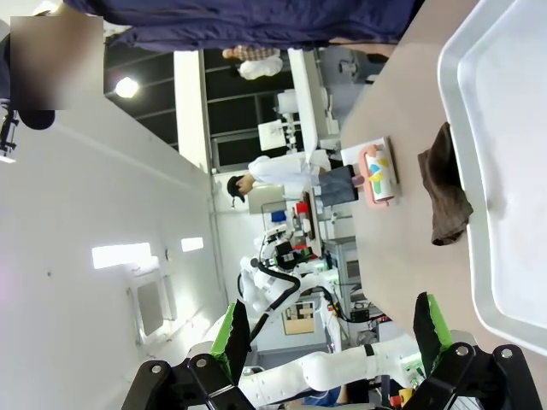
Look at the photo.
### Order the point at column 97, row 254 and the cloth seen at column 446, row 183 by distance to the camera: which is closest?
The cloth seen at column 446, row 183

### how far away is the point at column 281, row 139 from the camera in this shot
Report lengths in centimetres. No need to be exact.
About 525 cm

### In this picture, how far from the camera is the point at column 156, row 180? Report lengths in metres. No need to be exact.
About 3.67 m

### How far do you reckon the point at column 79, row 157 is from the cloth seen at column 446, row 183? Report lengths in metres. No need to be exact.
About 2.50 m

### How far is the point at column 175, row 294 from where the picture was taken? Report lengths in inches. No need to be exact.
About 145 in

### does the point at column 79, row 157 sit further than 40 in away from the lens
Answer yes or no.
Yes

